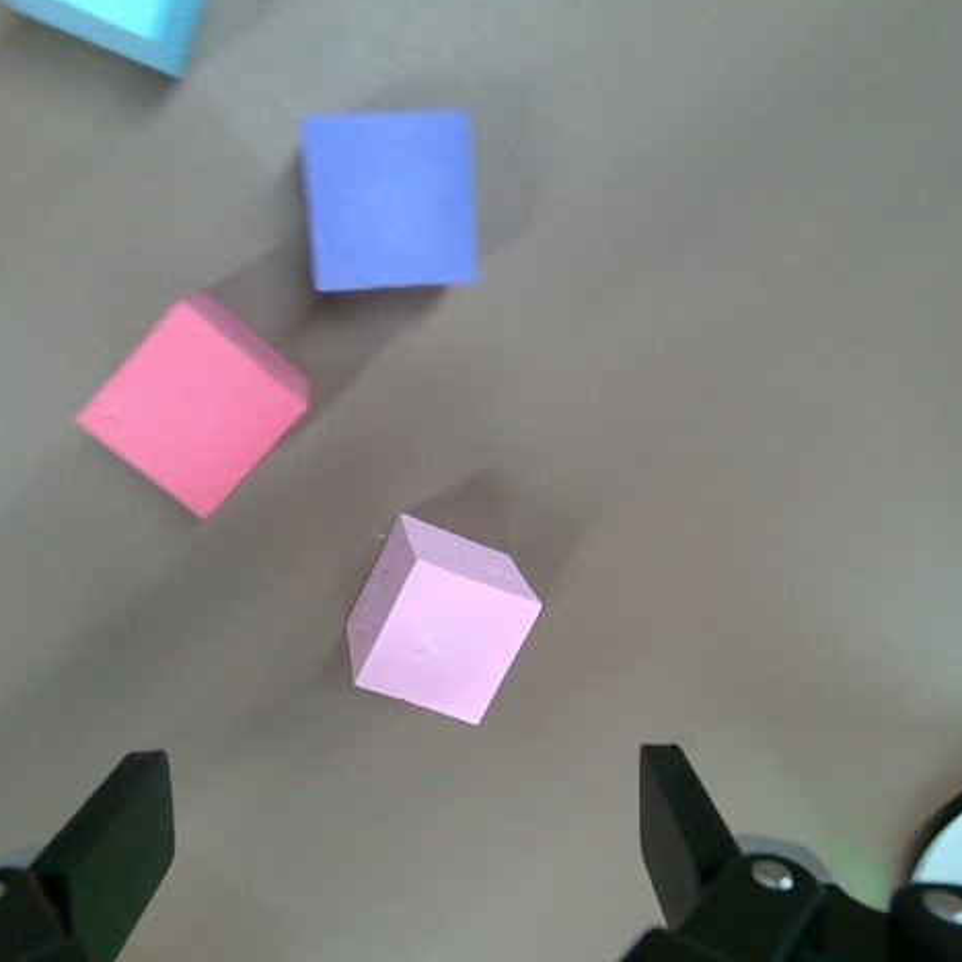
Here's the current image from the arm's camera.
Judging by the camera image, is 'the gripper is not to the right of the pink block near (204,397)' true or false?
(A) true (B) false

B

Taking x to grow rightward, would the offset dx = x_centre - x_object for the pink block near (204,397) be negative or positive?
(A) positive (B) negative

A

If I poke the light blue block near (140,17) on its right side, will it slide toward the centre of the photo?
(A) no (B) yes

A

